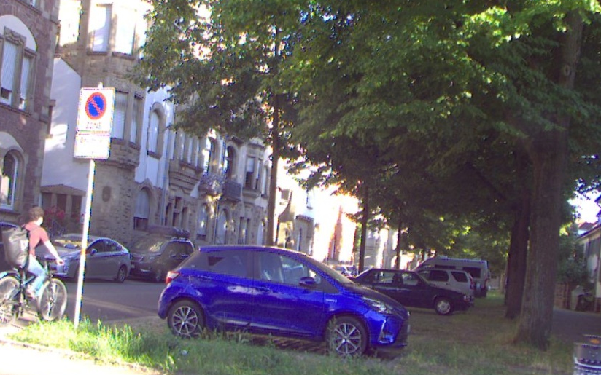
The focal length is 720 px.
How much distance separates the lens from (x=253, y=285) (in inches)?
420

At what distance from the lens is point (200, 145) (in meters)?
39.1

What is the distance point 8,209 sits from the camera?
2450cm

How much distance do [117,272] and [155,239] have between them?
14.8ft

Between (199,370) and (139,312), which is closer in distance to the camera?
(199,370)

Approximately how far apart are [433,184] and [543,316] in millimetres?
16985

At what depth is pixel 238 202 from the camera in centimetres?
4529

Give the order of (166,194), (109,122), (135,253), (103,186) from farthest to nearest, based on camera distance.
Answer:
(166,194) → (103,186) → (135,253) → (109,122)

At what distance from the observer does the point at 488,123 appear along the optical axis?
11619mm

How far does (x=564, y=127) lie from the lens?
1127 centimetres

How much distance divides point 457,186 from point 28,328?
2196 centimetres

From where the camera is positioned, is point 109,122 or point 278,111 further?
point 278,111

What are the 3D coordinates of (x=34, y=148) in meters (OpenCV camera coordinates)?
(-9.59, -1.36, 25.43)

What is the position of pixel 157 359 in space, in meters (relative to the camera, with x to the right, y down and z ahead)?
(-1.65, 1.90, 8.01)

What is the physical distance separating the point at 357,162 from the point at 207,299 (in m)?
7.33

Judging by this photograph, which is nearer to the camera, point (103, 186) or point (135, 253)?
point (135, 253)

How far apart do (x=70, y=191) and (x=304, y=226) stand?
32.8m

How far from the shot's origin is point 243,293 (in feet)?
35.0

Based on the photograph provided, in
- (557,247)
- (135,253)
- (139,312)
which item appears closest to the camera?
(557,247)

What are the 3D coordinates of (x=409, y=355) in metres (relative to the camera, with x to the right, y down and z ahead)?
(1.57, 2.38, 10.52)

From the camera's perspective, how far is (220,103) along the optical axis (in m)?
16.6

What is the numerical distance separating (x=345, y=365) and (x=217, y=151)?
115ft

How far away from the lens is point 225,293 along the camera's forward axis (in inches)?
422
